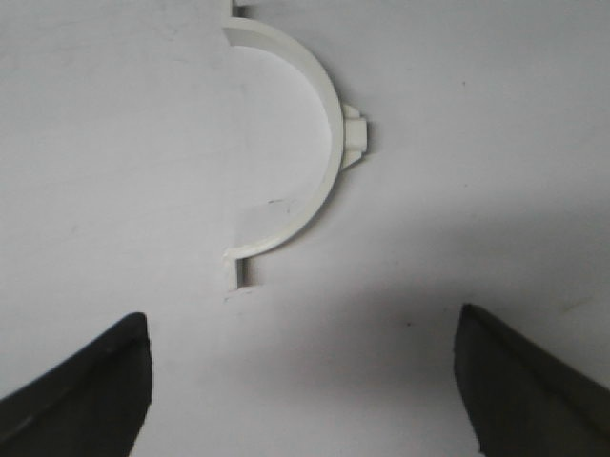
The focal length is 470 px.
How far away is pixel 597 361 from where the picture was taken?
9.51 inches

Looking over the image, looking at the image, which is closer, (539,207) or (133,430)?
(133,430)

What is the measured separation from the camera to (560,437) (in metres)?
0.074

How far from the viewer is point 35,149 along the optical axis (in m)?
0.265

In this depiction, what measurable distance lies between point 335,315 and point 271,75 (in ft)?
0.449

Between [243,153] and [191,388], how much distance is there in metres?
0.129

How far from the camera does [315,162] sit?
0.258 meters

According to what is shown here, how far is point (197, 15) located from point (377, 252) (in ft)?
0.549

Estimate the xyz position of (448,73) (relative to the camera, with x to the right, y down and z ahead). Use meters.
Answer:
(0.080, -0.078, 0.258)

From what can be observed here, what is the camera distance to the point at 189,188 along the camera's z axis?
0.259m

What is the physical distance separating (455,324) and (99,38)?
25.2 cm

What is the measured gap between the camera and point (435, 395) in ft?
0.801

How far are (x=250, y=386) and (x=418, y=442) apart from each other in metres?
0.091

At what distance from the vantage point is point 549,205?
249mm

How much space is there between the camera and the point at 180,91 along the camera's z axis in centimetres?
26.4

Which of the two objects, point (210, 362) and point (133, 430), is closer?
point (133, 430)

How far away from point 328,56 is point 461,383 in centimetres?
19.8

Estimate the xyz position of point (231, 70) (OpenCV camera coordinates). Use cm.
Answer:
(-4.0, -8.2, 26.4)

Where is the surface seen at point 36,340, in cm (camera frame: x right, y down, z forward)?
(-14.3, 6.6, 25.6)

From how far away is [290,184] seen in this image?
0.844 ft

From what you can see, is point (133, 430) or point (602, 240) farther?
point (602, 240)
